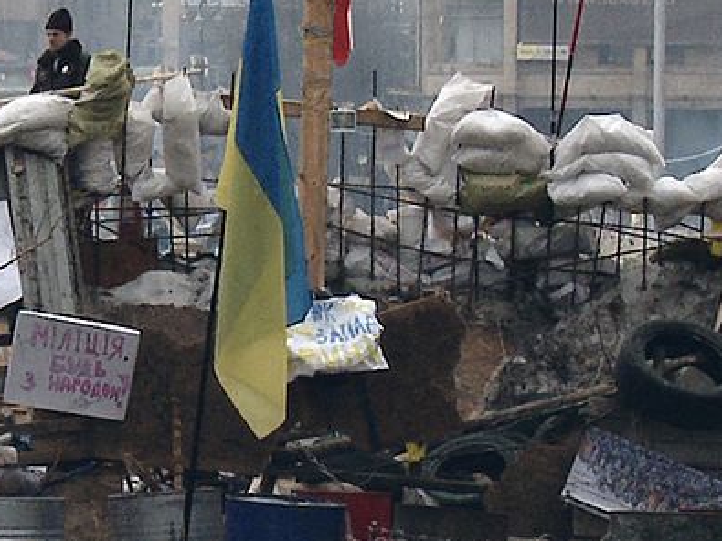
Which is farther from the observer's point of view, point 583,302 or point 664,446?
point 583,302

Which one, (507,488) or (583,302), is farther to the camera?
(583,302)

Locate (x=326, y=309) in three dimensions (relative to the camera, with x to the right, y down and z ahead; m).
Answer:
(-0.20, 0.23, 17.46)

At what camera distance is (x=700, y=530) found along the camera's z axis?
14482mm

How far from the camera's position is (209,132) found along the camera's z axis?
852 inches

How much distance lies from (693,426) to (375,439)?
1.93 meters

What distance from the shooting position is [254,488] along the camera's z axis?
54.5 feet

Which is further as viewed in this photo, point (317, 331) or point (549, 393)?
point (549, 393)

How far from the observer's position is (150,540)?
14.8 metres

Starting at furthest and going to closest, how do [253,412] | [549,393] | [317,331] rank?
[549,393] > [317,331] > [253,412]

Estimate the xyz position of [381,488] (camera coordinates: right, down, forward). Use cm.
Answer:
(11, 120, 1658)

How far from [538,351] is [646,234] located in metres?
1.34

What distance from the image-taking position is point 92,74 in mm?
19792

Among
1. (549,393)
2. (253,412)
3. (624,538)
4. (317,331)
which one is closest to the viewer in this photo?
(253,412)

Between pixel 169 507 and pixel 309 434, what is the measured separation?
8.03 ft

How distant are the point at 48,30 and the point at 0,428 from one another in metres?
4.08

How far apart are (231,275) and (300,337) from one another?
4748mm

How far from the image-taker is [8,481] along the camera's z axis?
15.7 metres

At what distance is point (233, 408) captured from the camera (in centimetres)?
1611

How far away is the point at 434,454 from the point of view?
1753cm

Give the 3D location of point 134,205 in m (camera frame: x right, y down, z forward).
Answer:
(-1.56, -0.45, 20.64)

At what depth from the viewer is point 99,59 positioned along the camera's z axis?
19.7 m

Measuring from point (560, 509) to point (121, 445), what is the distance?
2444 mm
